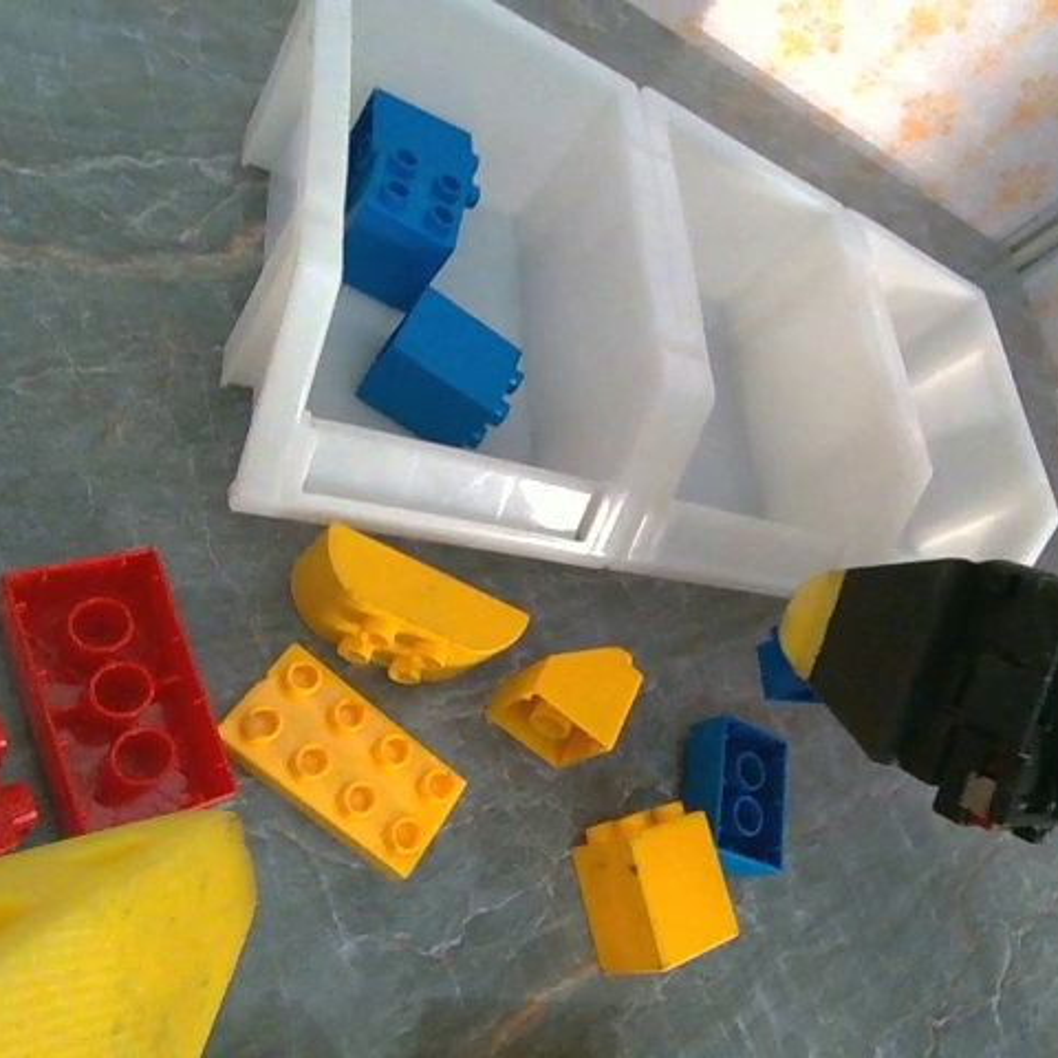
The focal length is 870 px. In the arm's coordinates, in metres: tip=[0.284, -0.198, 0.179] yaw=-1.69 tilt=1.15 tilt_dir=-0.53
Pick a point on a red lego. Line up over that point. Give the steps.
Red lego: pixel (102, 660)
Going straight down, the gripper lands at: (215, 959)
Offset right in the picture ≈ -0.044 m
Offset up in the picture ≈ 0.058 m
Picture right, in the arm's axes = (cos(yaw), sin(yaw)) = (cos(-1.69), sin(-1.69)) = (-0.119, -0.993)
Picture up, in the arm's axes = (-sin(yaw), cos(yaw)) = (0.993, -0.119)
Move = offset right × picture right + offset up × picture up = -0.044 × (-0.119, -0.993) + 0.058 × (0.993, -0.119) = (0.063, 0.037) m
New position = tip + move = (0.284, -0.198) + (0.063, 0.037) = (0.347, -0.161) m
Distance to move = √(0.063² + 0.037²) = 0.073 m
Already lined up (within 0.02 m)? 0.073 ≥ 0.02, so no
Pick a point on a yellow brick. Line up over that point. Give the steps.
Yellow brick: pixel (303, 728)
Going straight down, the gripper lands at: (215, 959)
Offset right in the picture ≈ 0.005 m
Offset up in the picture ≈ 0.055 m
Picture right, in the arm's axes = (cos(yaw), sin(yaw)) = (cos(-1.69), sin(-1.69)) = (-0.119, -0.993)
Picture up, in the arm's axes = (-sin(yaw), cos(yaw)) = (0.993, -0.119)
Move = offset right × picture right + offset up × picture up = 0.005 × (-0.119, -0.993) + 0.055 × (0.993, -0.119) = (0.054, -0.012) m
New position = tip + move = (0.284, -0.198) + (0.054, -0.012) = (0.338, -0.210) m
Distance to move = √(0.054² + (-0.012)²) = 0.055 m
Already lined up (within 0.02 m)? 0.055 ≥ 0.02, so no
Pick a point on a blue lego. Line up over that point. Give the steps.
Blue lego: pixel (735, 783)
Going straight down, the gripper lands at: (215, 959)
Offset right in the picture ≈ 0.151 m
Offset up in the picture ≈ 0.061 m
Picture right, in the arm's axes = (cos(yaw), sin(yaw)) = (cos(-1.69), sin(-1.69)) = (-0.119, -0.993)
Picture up, in the arm's axes = (-sin(yaw), cos(yaw)) = (0.993, -0.119)
Move = offset right × picture right + offset up × picture up = 0.151 × (-0.119, -0.993) + 0.061 × (0.993, -0.119) = (0.043, -0.157) m
New position = tip + move = (0.284, -0.198) + (0.043, -0.157) = (0.327, -0.355) m
Distance to move = √(0.043² + (-0.157)²) = 0.163 m
Already lined up (within 0.02 m)? 0.163 ≥ 0.02, so no
